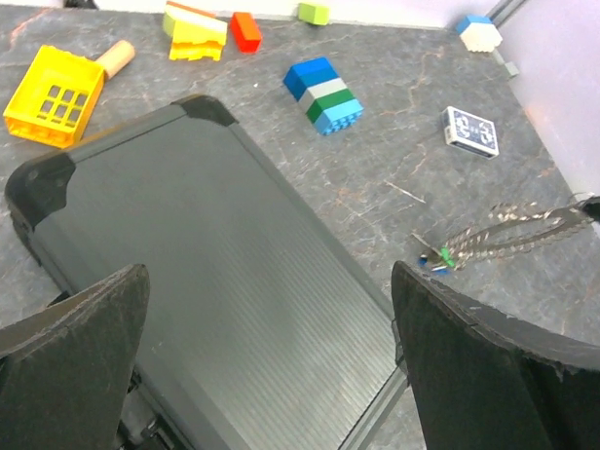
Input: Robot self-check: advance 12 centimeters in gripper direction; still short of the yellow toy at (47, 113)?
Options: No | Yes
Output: Yes
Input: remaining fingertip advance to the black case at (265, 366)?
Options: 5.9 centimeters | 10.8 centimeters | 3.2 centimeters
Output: 3.2 centimeters
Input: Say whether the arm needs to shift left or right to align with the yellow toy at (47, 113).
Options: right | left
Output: left
